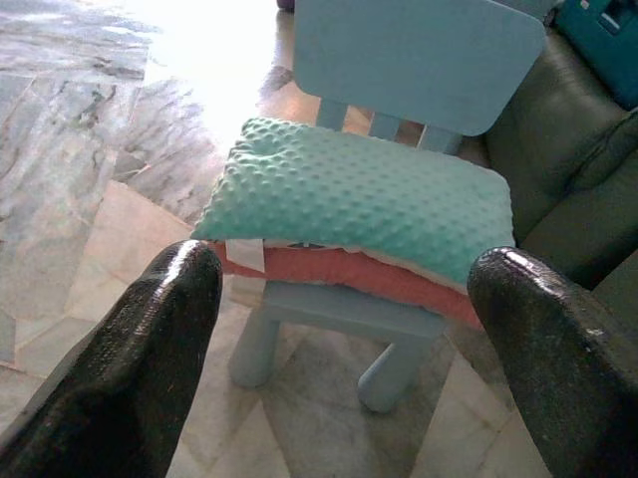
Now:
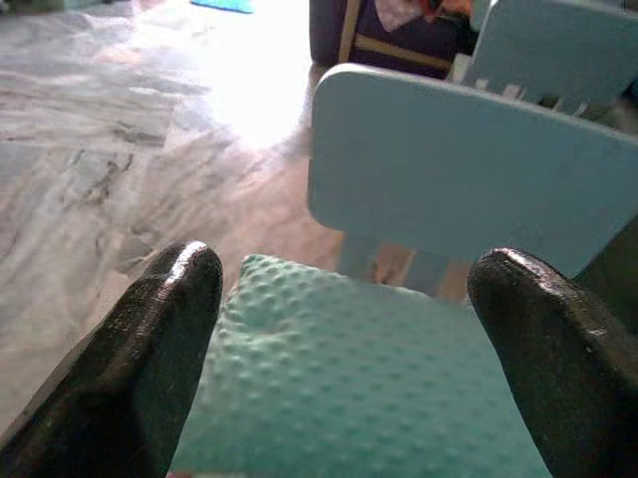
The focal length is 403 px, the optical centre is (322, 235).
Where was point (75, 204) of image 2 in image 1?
[67, 127]
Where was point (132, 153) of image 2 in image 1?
[114, 85]
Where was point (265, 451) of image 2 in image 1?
[275, 215]
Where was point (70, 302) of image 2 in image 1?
[77, 204]
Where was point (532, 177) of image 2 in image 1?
[456, 44]
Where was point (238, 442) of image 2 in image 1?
[256, 211]
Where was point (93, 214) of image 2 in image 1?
[86, 135]
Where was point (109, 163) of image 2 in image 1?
[93, 93]
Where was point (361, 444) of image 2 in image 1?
[340, 206]
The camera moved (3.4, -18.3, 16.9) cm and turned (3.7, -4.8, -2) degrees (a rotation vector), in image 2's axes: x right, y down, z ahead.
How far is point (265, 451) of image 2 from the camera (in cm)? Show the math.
Match in image 1: (275, 215)
Lens distortion: small
Without the rotation = (275, 215) rotated by (-3.7, 4.8, 2) degrees = (309, 240)
Parallax in y = 240 - 451 = -211 px
Pixels from centre = 240 - 235 = 5 px
Depth = (focal length * move down - pixels from centre * move ahead) / parallax = (403 * (-18.3) - 5 * 16.9) / (-211) = (-7374.9 - 84.5) / (-211) = -7459.4 / (-211) = 35.4 cm
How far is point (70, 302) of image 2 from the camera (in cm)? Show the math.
Match in image 1: (77, 204)
Lens distortion: small
Without the rotation = (77, 204) rotated by (-3.7, 4.8, 2) degrees = (123, 223)
Parallax in y = 223 - 302 = -79 px
Pixels from centre = 223 - 235 = -12 px
Depth = (focal length * move down - pixels from centre * move ahead) / parallax = (403 * (-18.3) - (-12) * 16.9) / (-79) = (-7374.9 - (-202.8)) / (-79) = -7172.1 / (-79) = 90.8 cm
